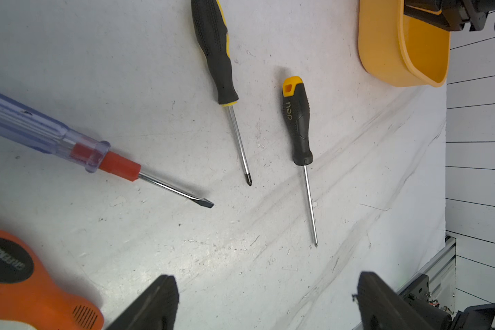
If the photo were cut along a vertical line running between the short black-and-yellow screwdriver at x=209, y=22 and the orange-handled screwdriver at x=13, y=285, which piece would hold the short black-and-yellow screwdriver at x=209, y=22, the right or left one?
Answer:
Right.
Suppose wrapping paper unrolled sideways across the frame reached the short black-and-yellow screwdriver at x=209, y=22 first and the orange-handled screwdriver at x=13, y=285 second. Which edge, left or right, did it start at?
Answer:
Right.
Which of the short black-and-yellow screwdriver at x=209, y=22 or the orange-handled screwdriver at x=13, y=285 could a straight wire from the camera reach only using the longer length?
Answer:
The short black-and-yellow screwdriver.
